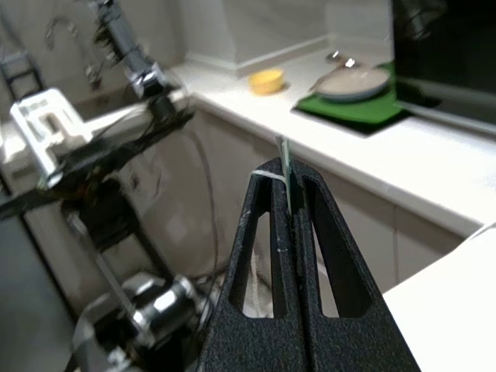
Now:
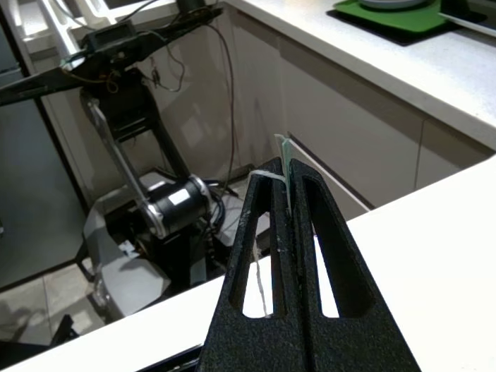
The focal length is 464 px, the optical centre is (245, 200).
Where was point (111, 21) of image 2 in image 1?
[87, 137]
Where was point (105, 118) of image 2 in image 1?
[86, 229]
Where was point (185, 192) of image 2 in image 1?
[171, 294]
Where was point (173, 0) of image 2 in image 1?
[147, 109]
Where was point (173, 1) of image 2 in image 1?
[146, 110]
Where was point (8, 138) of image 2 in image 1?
out of view
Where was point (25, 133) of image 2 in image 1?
[9, 248]
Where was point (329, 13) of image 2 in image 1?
[293, 109]
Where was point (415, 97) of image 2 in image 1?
[382, 187]
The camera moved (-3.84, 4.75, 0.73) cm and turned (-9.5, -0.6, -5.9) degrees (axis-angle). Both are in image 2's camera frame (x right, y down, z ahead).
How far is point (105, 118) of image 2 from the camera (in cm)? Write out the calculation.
Match in image 1: (86, 229)
Lens distortion: small
With the camera's turn undone = (86, 229) rotated by (9.5, 0.6, 5.9) degrees = (92, 136)
Disparity in y = 136 - 118 = 18 px
Pixels from centre = 136 - 200 = -64 px
Depth = (focal length × move down - pixels from centre × move ahead) / disparity = (464 × 4.75 - (-64) × 0.73) / 18 = (2204 - (-46.72)) / 18 = 2250.72 / 18 = 125.0 cm
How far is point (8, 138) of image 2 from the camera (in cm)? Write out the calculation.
Match in image 1: out of view, so can't triangulate
Estimated depth ≈ 153.4 cm
